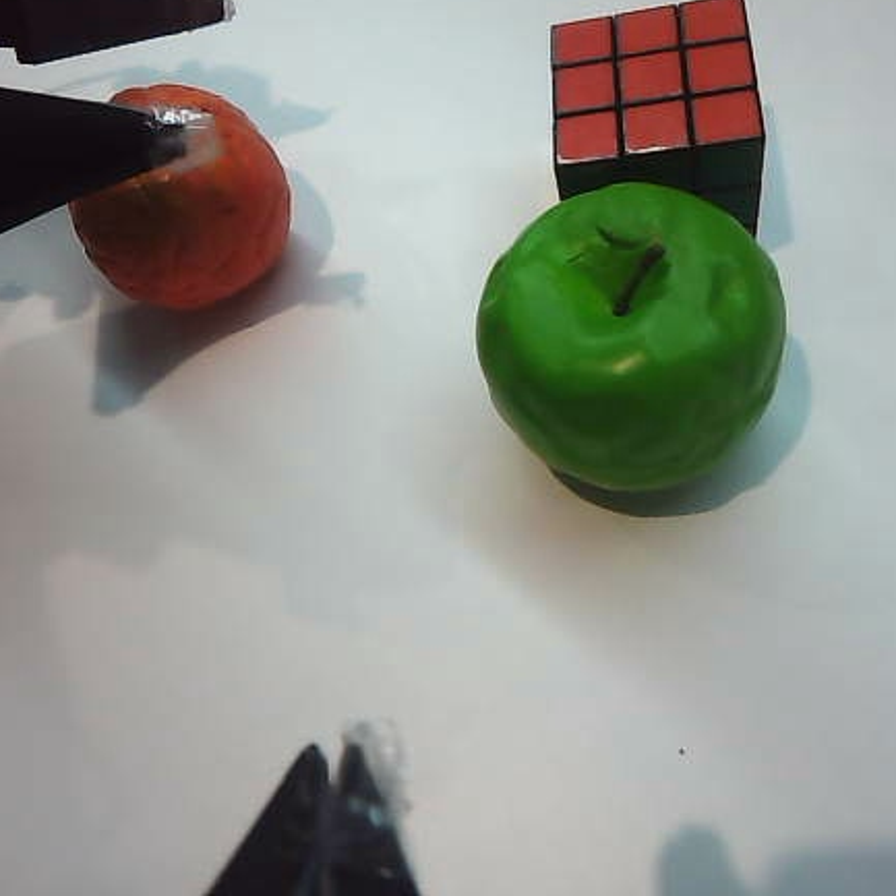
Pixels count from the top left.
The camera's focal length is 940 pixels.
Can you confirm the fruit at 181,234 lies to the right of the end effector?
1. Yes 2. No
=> 2
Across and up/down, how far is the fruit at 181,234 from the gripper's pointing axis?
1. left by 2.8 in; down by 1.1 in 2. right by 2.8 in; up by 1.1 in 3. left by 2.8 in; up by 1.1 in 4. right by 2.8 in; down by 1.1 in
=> 1
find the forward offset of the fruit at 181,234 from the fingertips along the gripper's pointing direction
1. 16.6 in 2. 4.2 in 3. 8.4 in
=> 3
